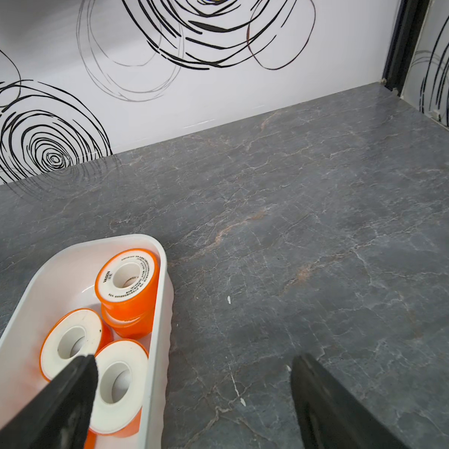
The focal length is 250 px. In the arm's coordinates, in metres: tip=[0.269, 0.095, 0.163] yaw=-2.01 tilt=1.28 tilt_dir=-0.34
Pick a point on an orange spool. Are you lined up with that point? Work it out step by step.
Orange spool: pixel (127, 279)
Going straight down, the gripper lands at: (252, 437)
Gap right in the picture ≈ -0.110 m
Gap up in the picture ≈ 0.123 m
Picture right, in the arm's axes = (cos(yaw), sin(yaw)) = (cos(-2.01), sin(-2.01)) = (-0.425, -0.905)
Picture up, in the arm's axes = (-sin(yaw), cos(yaw)) = (0.905, -0.425)
Move = gap right × picture right + gap up × picture up = -0.110 × (-0.425, -0.905) + 0.123 × (0.905, -0.425) = (0.158, 0.047) m
Target = tip + move = (0.269, 0.095) + (0.158, 0.047) = (0.427, 0.142) m
Length of the move = √(0.158² + 0.047²) = 0.165 m
Lined up (within 0.02 m)? 0.165 ≥ 0.02, so no
